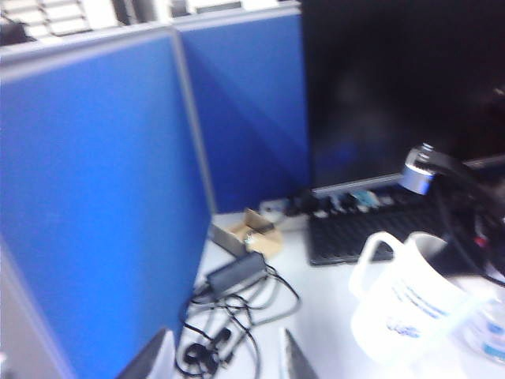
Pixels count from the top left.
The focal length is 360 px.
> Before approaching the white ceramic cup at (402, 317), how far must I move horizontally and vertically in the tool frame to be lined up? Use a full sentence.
The sideways and vertical offset from the gripper's axis to the white ceramic cup at (402, 317) is 139 mm right and 182 mm down.
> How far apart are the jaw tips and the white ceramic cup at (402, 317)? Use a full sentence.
The white ceramic cup at (402, 317) sits 285 mm from the gripper's fingertips.
